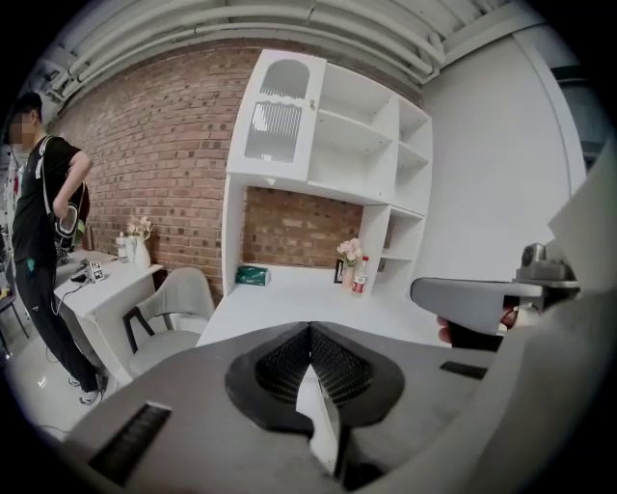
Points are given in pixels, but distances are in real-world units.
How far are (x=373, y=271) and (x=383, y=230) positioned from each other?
0.726 feet

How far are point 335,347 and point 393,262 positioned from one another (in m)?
1.02

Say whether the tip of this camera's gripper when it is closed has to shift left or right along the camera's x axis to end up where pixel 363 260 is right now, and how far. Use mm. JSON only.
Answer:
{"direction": "right", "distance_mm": 286}

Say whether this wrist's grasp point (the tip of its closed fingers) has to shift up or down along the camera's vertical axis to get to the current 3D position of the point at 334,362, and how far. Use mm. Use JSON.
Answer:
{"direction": "down", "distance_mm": 19}

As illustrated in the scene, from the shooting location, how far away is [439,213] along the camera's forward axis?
2.787 feet

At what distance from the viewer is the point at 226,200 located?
1.648 feet

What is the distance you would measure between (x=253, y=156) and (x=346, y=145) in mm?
560

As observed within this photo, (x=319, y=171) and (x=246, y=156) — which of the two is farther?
(x=319, y=171)

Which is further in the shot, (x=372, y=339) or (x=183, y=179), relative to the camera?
(x=183, y=179)

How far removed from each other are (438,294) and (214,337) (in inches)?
21.37

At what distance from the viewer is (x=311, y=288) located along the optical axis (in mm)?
804

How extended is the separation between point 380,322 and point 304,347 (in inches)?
24.45

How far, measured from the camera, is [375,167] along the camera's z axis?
0.72 metres

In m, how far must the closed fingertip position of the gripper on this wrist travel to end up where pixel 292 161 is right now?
0.55

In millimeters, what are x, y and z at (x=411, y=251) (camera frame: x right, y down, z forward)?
(631, 34, 781)

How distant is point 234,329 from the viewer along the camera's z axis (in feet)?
1.37

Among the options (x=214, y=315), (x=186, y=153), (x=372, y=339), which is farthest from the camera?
(x=186, y=153)

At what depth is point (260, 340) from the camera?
2.86 inches

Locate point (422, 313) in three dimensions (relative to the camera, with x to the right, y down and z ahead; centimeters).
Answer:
(62.4, 36.7, 62.8)

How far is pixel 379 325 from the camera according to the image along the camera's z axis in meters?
0.54

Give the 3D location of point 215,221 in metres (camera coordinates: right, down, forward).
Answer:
(-0.566, -0.149, 0.793)

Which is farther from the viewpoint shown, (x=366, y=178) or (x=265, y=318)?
(x=366, y=178)

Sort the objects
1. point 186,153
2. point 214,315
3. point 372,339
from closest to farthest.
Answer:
point 372,339 → point 214,315 → point 186,153

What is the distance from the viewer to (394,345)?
6.4 centimetres

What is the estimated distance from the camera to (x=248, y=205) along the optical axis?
80.8cm

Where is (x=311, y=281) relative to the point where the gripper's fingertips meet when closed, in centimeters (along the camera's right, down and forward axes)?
(1.5, 17.1, 79.0)

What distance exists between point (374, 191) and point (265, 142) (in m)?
0.60
